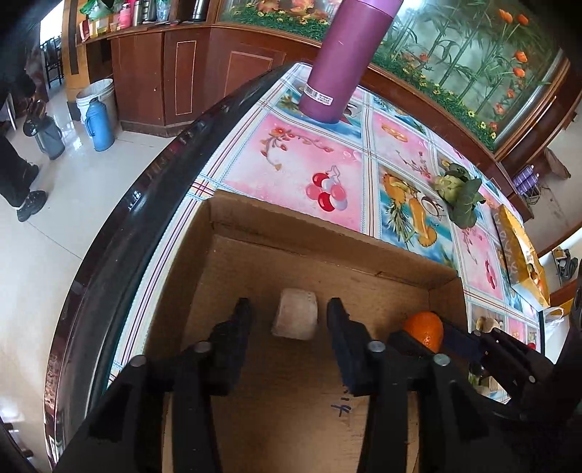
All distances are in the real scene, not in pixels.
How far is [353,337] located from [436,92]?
1.33 m

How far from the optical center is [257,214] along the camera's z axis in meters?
0.13

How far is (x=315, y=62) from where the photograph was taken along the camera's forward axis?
207 mm

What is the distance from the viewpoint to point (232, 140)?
0.19 metres

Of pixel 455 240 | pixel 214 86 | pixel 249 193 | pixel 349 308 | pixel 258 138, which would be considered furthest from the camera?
pixel 214 86

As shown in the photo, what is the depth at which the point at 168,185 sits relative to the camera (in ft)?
0.51

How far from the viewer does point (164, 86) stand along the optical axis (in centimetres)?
84.6

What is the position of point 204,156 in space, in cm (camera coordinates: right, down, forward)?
(-7.3, -7.6, 17.2)

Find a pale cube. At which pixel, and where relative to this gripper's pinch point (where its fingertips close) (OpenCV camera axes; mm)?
(295, 318), offset (3, 3, -21)

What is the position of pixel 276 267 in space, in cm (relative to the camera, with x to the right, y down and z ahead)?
(-0.9, 1.5, 14.8)

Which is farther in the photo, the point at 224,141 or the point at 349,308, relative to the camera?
the point at 224,141

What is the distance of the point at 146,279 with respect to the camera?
121 mm

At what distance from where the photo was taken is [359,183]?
0.725ft

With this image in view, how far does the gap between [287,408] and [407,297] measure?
0.13 m

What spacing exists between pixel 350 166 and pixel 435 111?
1095 mm

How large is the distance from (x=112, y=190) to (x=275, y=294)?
4.121 ft

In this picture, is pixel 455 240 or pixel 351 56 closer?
pixel 351 56

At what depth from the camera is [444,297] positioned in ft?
0.53
